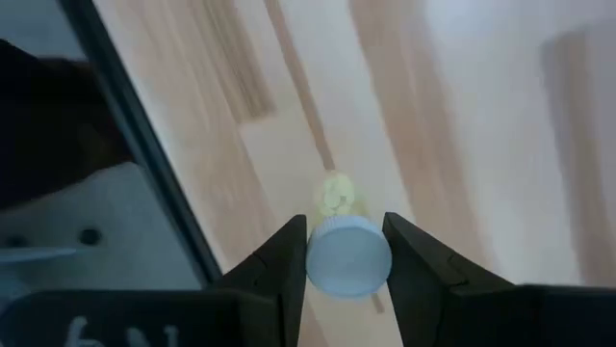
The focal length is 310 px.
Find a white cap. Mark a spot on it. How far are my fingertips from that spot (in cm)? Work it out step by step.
Where the fingertips would meet: at (341, 227), depth ≈ 10.9 cm
White cap: at (349, 252), depth ≈ 9.4 cm
Ahead = object depth - fingertip depth = 9.4 - 10.9 = -1.5 cm
Right of the fingertips ≈ 0.1 cm
Down from the fingertips ≈ 0.5 cm
Total distance = √(ahead² + right² + down²) = √((-1.5)² + 0.1² + 0.5²) = 1.6 cm
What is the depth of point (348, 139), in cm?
19.0
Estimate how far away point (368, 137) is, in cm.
18.8
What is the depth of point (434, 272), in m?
0.067
